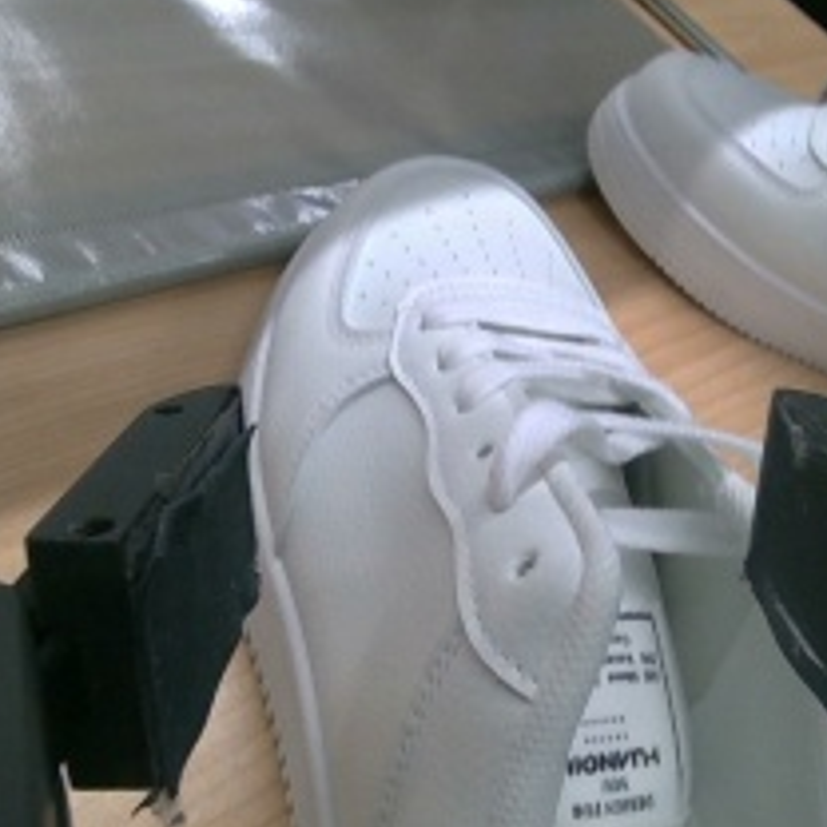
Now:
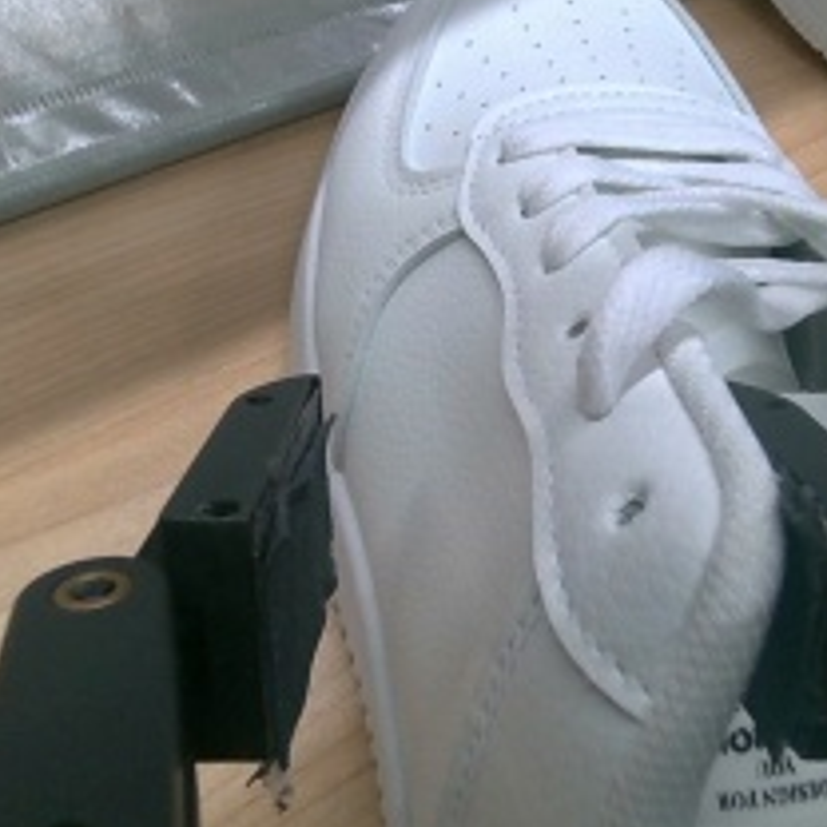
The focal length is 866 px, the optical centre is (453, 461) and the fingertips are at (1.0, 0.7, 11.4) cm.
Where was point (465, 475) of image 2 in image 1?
[393, 555]
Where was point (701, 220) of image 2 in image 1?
[567, 383]
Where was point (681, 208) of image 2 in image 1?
[554, 374]
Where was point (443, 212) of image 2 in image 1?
[376, 362]
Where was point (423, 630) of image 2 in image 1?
[354, 676]
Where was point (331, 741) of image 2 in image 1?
[250, 792]
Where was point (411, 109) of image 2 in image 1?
[348, 280]
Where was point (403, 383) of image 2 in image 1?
[340, 490]
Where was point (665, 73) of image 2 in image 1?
[540, 272]
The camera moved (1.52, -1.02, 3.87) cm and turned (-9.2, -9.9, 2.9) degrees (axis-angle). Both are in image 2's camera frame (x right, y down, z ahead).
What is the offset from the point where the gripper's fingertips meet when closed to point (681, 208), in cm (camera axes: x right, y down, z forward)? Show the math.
In image 1: (554, 374)
Lens distortion: small
Without the rotation = (554, 374) rotated by (9.2, 9.9, -2.9) degrees = (708, 214)
Shift in x = 708 - 681 = 27 px
Pixels from centre = 708 - 453 = 255 px
Depth = (focal length * move right - pixels from centre * move ahead) / shift = (866 * 1.52 - 255 * 3.87) / 27 = (1316.32 - 986.85) / 27 = 329.47 / 27 = 12.2 cm
Right of the camera = (x - centre x) * depth / focal length = (681 - 453) * 12.2 / 866 = 3.2 cm
Down from the camera = (y - centre y) * depth / focal length = (208 - 461) * 12.2 / 866 = -3.6 cm
Offset = (right, down, depth) - fingertips = (3.2, -3.6, 12.2) - (1.0, 0.7, 11.4) = (2.2, -4.3, 0.8) cm
Between the fingers? no
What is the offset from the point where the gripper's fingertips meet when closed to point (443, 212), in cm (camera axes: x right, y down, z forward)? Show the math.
In image 1: (376, 362)
Lens distortion: small
Without the rotation = (376, 362) rotated by (9.2, 9.9, -2.9) degrees = (518, 217)
Shift in x = 518 - 443 = 75 px
Pixels from centre = 518 - 453 = 65 px
Depth = (focal length * move right - pixels from centre * move ahead) / shift = (866 * 1.52 - 65 * 3.87) / 75 = (1316.32 - 251.55) / 75 = 1064.77 / 75 = 14.2 cm
Right of the camera = (x - centre x) * depth / focal length = (443 - 453) * 14.2 / 866 = -0.2 cm
Down from the camera = (y - centre y) * depth / focal length = (212 - 461) * 14.2 / 866 = -4.1 cm
Offset = (right, down, depth) - fingertips = (-0.2, -4.1, 14.2) - (1.0, 0.7, 11.4) = (-1.2, -4.8, 2.8) cm
Between the fingers? no
